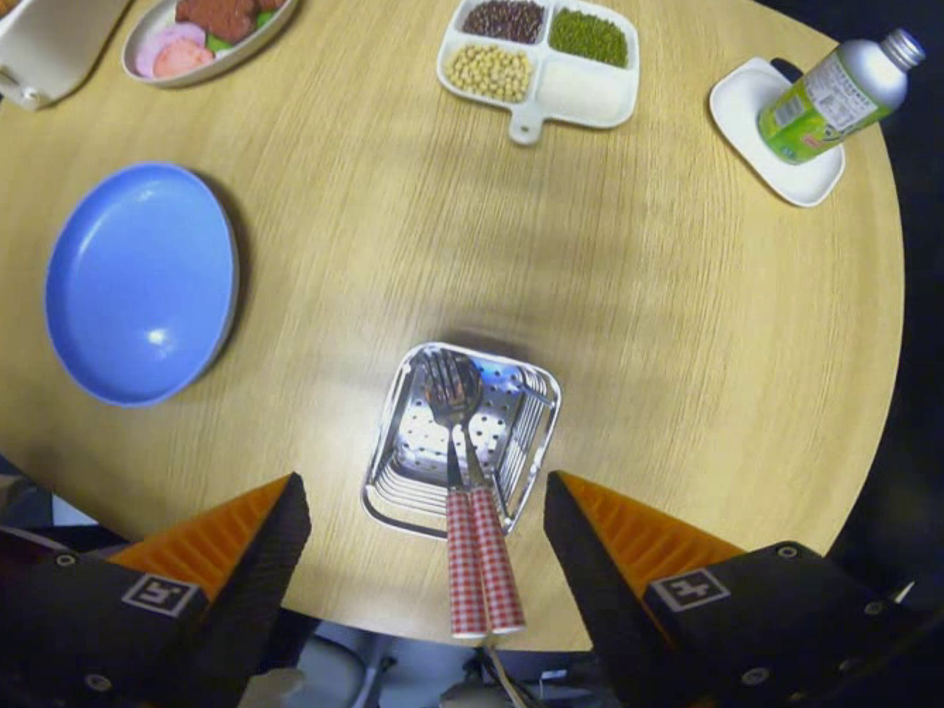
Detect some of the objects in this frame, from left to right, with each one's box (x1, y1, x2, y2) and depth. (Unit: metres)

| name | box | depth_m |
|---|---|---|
| blue oval plate | [45, 162, 237, 406] | 0.310 |
| white divided dish | [708, 58, 845, 207] | 0.281 |

